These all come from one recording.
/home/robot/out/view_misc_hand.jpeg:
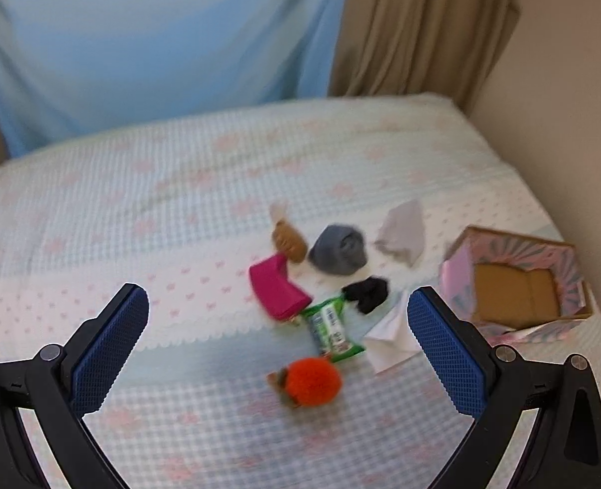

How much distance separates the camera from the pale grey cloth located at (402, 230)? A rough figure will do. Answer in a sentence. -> The pale grey cloth located at (402, 230) sits about 583 millimetres away.
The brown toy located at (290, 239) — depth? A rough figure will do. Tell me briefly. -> Maybe 509 millimetres.
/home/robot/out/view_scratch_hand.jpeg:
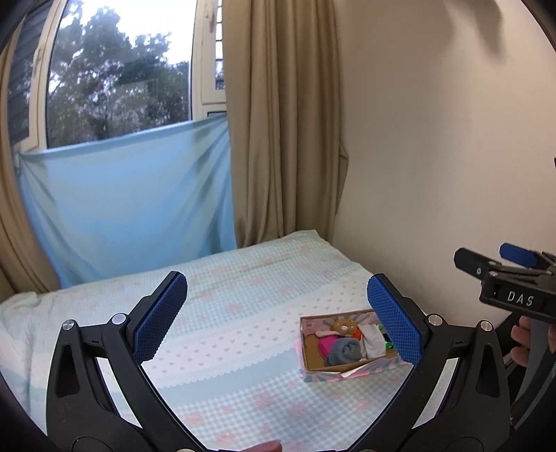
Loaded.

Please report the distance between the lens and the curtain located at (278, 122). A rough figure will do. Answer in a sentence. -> The depth is 893 millimetres.
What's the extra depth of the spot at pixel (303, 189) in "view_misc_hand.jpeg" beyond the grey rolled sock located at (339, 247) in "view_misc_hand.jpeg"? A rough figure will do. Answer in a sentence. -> That's about 120 millimetres.
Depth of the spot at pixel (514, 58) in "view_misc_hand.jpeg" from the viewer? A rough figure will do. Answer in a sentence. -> It's about 714 millimetres away.
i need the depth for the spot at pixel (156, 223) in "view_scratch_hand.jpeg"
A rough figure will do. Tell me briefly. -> About 917 millimetres from the camera.
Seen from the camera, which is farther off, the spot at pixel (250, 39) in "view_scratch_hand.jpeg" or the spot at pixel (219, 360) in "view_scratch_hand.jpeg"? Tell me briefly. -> the spot at pixel (250, 39) in "view_scratch_hand.jpeg"
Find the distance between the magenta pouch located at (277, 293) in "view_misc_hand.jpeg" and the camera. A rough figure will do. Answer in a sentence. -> It's about 451 millimetres away.
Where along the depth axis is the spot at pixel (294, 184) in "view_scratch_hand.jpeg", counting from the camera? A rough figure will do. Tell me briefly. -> Around 1057 millimetres.
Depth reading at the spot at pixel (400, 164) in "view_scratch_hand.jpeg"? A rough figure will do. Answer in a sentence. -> The depth is 807 millimetres.
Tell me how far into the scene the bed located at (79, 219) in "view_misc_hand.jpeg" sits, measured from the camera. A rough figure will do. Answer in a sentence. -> That's 486 millimetres.
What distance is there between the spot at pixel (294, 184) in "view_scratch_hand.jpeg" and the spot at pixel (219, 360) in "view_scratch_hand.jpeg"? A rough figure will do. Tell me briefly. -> Best guess: 833 millimetres.
